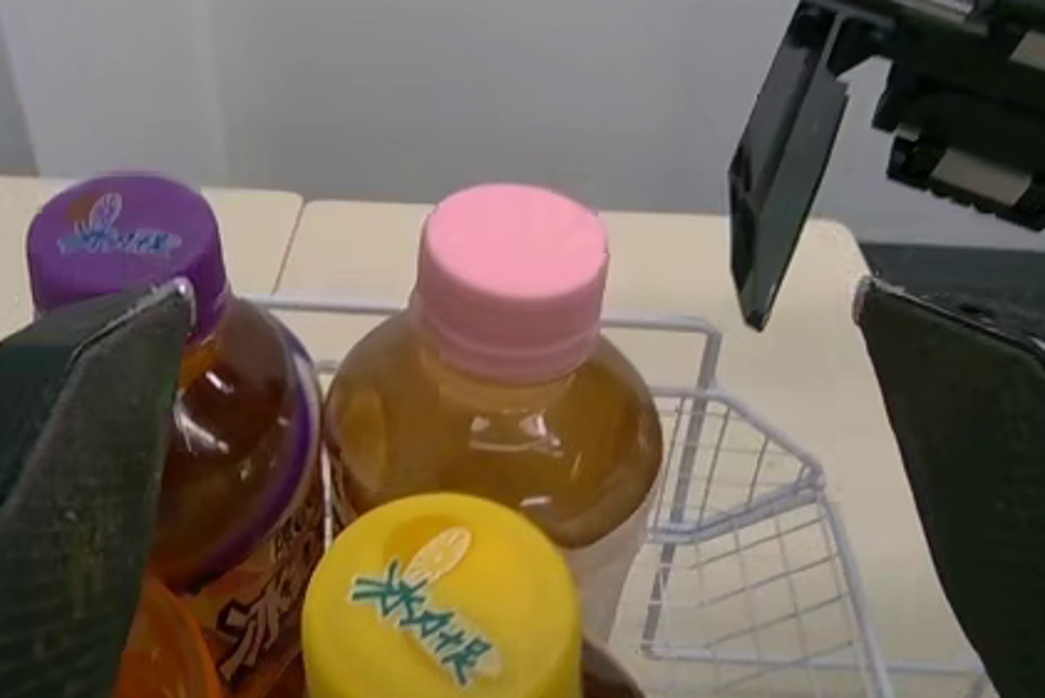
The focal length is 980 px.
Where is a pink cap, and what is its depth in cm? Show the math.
Position in the image: (515, 262)
Edges: (419, 267), (600, 298)
Size in pixels = √((600 - 419)² + (298 - 267)²) = 184 px
Real size ≈ 2.9 cm
Distance from the camera = focal length × real size / size in pixels = 980 × 2.9 / 184 = 15.4 cm
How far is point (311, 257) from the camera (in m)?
0.625
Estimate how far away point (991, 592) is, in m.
0.077
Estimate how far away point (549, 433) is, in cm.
15.6
